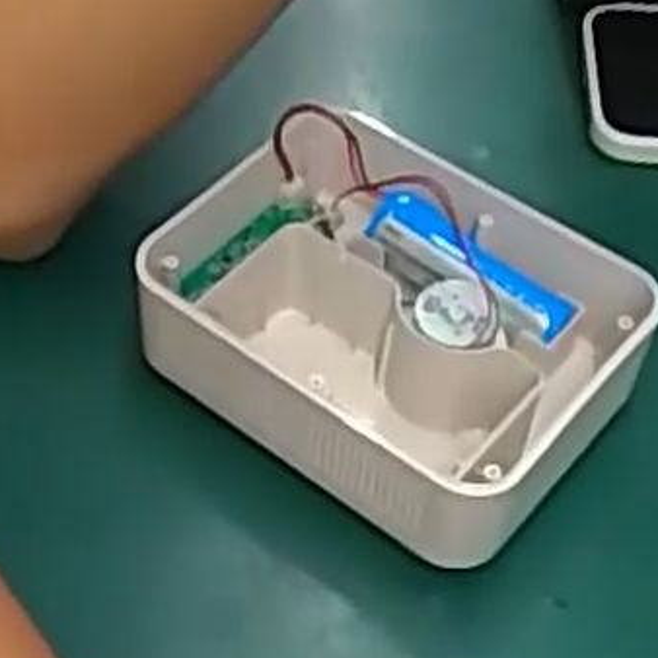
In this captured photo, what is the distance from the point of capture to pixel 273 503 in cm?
40.6

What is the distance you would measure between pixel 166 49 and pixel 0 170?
5.9 centimetres

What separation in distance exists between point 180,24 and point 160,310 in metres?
0.08

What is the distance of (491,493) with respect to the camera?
1.170 ft

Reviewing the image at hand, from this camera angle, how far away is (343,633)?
1.243ft

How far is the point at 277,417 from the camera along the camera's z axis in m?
0.39

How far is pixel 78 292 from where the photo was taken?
0.44 m

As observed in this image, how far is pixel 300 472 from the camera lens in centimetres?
39.9

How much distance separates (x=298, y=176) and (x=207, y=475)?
0.10 m

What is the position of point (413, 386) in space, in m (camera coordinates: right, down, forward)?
(0.024, 0.016, 0.405)

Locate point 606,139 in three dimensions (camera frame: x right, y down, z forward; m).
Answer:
(0.096, -0.066, 0.499)

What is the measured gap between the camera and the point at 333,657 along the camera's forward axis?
0.37 metres

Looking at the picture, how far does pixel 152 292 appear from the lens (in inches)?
15.48

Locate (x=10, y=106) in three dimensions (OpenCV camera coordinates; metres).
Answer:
(-0.090, -0.063, 0.391)

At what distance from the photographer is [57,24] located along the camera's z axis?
387 mm

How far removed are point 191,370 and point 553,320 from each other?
0.349 feet

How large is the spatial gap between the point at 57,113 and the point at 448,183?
119 millimetres

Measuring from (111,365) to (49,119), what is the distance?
0.08 metres
